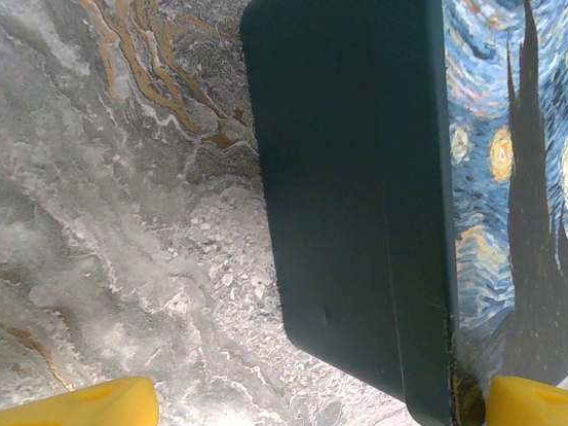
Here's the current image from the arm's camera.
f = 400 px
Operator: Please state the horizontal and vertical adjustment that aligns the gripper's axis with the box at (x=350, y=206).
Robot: right 0.7 centimetres and up 3.8 centimetres
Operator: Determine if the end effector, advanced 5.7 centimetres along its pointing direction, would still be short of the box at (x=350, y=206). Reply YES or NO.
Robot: NO
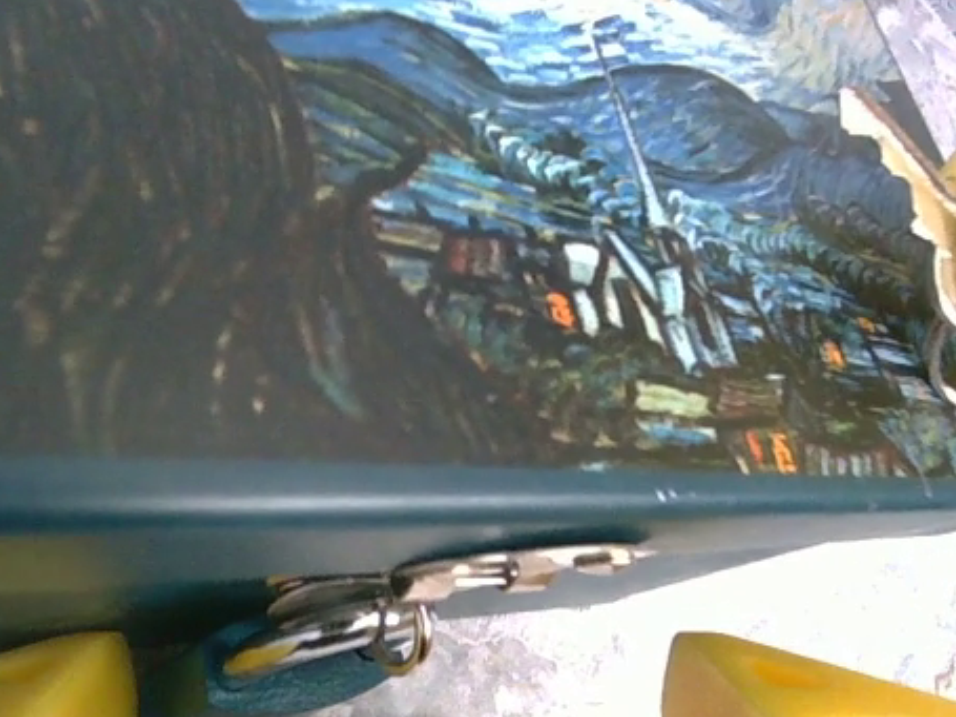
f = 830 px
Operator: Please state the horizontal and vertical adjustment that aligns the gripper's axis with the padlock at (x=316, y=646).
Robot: left 0.8 centimetres and up 1.3 centimetres
